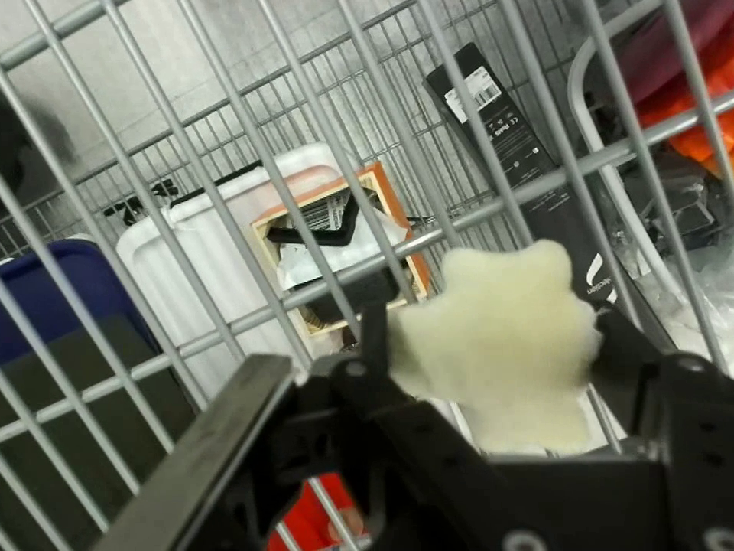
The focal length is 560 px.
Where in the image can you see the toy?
(499,344)

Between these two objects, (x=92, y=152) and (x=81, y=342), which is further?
(x=92, y=152)

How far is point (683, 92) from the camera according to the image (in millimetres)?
485

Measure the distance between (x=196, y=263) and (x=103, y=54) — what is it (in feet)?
1.464

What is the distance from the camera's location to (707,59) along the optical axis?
473mm

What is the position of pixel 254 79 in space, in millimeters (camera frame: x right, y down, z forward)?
(-167, -293, 850)

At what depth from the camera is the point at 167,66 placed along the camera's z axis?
858 mm

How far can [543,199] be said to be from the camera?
626 millimetres

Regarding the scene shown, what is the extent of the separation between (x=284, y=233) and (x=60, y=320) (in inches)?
11.23

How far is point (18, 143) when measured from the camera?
0.825 metres

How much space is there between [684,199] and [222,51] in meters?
0.660

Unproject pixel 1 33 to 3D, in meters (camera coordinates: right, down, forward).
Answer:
(-0.530, -0.353, 0.848)

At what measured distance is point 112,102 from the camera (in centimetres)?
88.1

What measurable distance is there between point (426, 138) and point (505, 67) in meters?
0.133

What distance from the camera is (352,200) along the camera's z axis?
21.56 inches

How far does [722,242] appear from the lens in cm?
59.6

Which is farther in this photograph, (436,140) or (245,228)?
(436,140)

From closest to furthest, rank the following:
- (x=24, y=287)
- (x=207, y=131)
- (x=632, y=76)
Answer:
(x=632, y=76) < (x=24, y=287) < (x=207, y=131)
